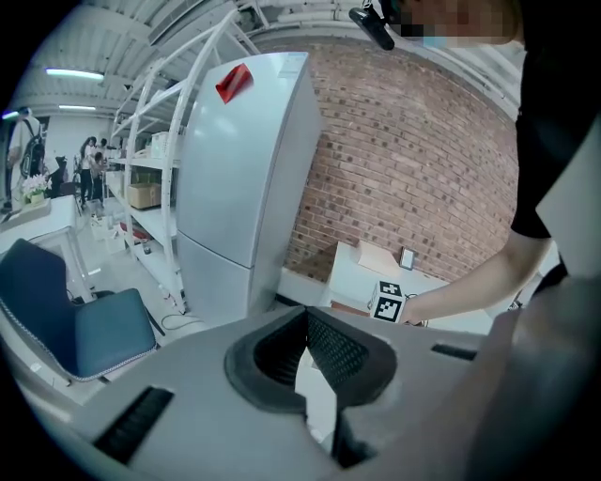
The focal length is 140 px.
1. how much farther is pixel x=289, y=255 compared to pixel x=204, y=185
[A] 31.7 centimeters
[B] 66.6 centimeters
B
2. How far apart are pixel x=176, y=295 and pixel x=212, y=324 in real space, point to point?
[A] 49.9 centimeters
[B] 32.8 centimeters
B
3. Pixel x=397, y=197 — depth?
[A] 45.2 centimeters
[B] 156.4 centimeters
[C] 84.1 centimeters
C
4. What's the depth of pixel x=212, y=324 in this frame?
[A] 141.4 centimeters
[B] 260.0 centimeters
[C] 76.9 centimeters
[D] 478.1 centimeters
C
